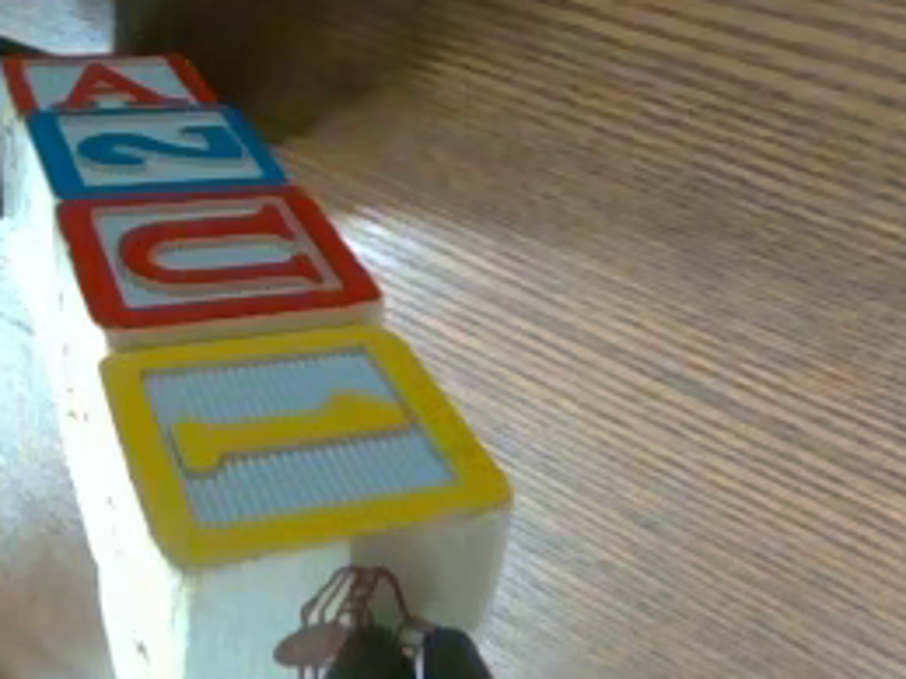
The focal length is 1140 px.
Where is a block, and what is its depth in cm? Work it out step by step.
Location: (225, 264)
Endpoints: (75, 280), (342, 245)
Apparent size = sqrt((342 - 75)^2 + (280 - 245)^2) = 269 px
True size ≈ 3.0 cm
Distance = focal length * true size / apparent size = 1140 * 3.0 / 269 = 12.7 cm
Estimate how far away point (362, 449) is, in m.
0.10
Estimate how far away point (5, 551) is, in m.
0.32
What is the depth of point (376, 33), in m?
0.16
